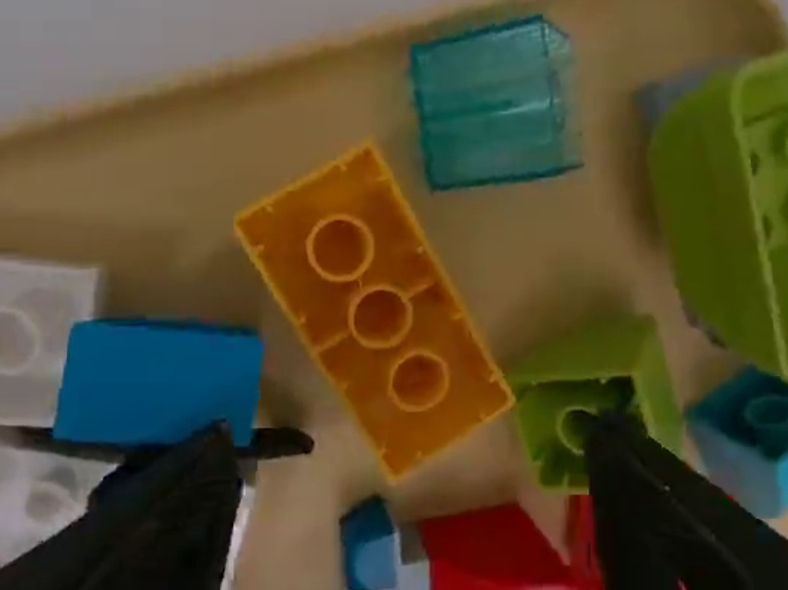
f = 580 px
- To pan the camera from the blue brick at column 775, row 440 toward the orange brick at column 338, row 248, which way should it not turn, left or right?
- right
- Which piece, left or right, would the blue brick at column 775, row 440 land in if the picture were sliced top to bottom at a point between the blue brick at column 775, row 440 and the orange brick at column 338, row 248?
- right
- If this image is rotated 90 degrees clockwise, would the lime-green block at column 761, row 155 end up above or below the gripper?
- below
